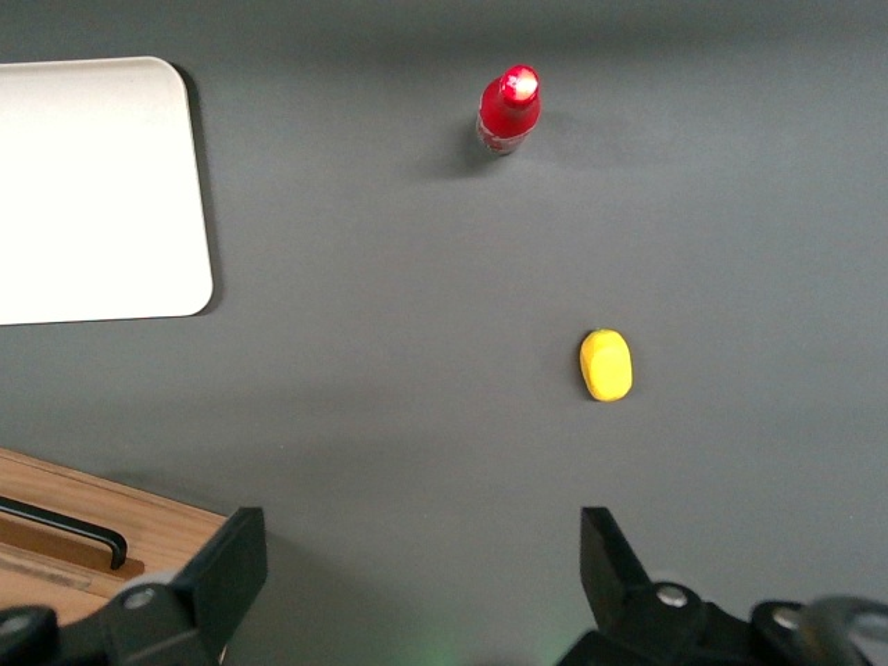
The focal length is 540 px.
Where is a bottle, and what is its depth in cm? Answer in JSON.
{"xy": [509, 100], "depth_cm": 39.4}
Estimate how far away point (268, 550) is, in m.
0.65
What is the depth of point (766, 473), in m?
0.64
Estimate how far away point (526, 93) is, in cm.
38.9
